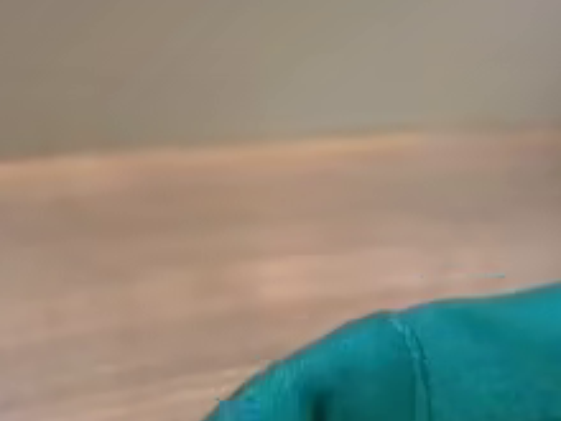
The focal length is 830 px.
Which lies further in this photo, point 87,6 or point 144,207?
point 144,207

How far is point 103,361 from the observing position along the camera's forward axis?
0.600 meters

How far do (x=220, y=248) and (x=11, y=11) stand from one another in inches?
9.59

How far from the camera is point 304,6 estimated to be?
2.171 ft

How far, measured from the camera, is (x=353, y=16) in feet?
2.252

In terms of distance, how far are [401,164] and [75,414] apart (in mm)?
387

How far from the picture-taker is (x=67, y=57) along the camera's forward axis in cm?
63.6

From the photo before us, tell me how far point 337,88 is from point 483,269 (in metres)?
0.205

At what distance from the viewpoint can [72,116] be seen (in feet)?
2.249

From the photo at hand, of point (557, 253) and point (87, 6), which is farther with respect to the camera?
point (557, 253)

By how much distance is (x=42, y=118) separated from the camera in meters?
0.679

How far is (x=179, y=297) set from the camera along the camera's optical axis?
2.130 feet

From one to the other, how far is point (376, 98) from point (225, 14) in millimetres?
187

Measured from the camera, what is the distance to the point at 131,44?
64.5 cm

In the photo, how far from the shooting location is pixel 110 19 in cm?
62.0

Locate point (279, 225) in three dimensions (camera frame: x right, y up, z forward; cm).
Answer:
(-0.2, -1.4, 71.6)

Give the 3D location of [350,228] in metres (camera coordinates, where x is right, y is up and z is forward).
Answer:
(0.061, -0.016, 0.728)

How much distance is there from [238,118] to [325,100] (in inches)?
3.17

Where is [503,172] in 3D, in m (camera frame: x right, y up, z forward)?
(0.216, 0.036, 0.811)

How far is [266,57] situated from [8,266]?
0.879ft
